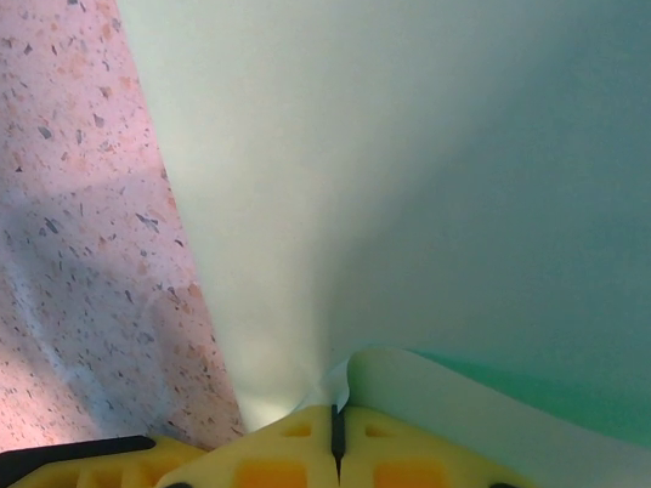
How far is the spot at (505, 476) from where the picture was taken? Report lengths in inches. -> 2.5 inches
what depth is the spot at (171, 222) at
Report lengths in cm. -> 9.8 centimetres
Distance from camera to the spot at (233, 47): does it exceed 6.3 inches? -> no
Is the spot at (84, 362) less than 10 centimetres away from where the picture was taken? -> no
